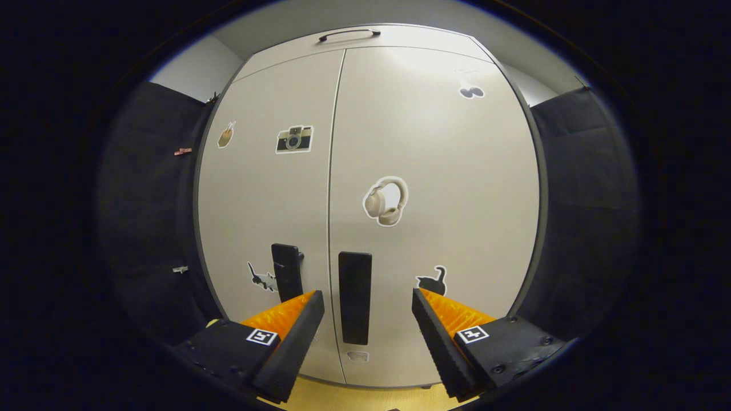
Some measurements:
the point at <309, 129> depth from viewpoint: 7.4 inches
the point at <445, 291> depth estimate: 7.0 inches
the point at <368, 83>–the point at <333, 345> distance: 16.5 inches
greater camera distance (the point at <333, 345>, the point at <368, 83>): the point at <333, 345>
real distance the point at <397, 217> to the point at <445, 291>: 4.5 inches
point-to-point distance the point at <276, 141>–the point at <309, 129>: 1.9 inches
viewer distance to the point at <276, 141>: 7.6 inches
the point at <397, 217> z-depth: 7.1 inches
